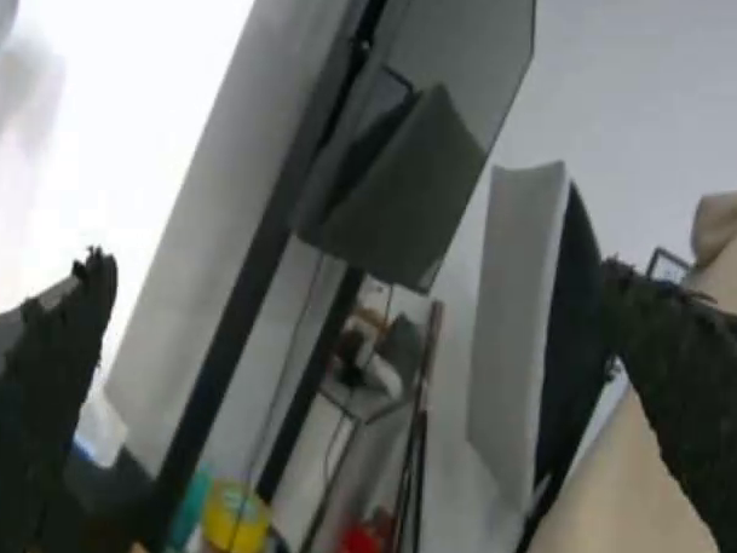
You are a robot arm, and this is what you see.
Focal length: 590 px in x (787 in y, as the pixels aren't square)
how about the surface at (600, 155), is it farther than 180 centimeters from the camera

Yes.

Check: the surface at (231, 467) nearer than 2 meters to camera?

Yes.

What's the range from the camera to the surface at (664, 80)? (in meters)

2.481 meters.

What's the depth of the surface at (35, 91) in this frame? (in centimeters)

89.4 centimeters.

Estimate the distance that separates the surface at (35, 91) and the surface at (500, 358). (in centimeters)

132.4 centimeters.

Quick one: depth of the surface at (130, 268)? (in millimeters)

825 millimeters.

